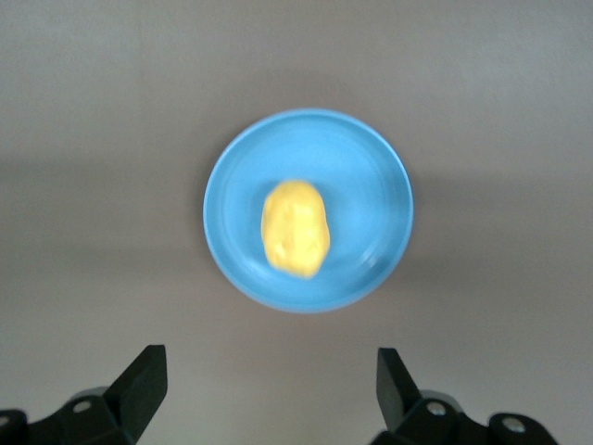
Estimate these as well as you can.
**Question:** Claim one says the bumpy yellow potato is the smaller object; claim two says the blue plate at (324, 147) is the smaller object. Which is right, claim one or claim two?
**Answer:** claim one

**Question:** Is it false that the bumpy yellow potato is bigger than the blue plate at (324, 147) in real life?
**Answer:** yes

